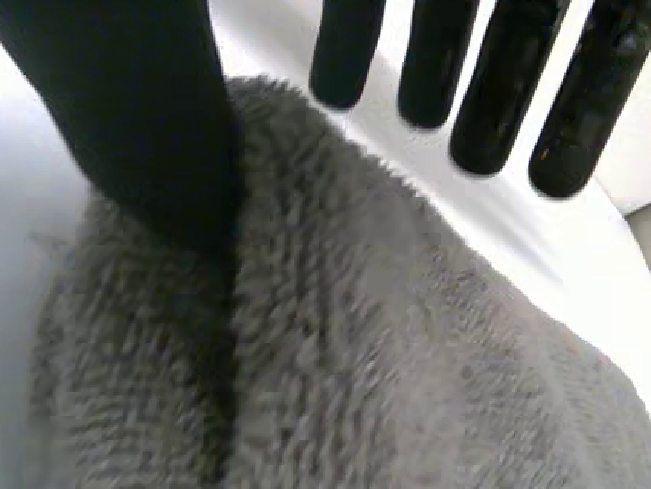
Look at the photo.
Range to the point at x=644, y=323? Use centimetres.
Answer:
About 60.8 centimetres.
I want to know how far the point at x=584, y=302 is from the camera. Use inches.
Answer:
That's 18.9 inches.
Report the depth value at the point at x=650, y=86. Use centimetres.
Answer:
Estimated at 67.7 centimetres.
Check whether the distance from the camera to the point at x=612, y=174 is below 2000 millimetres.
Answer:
yes
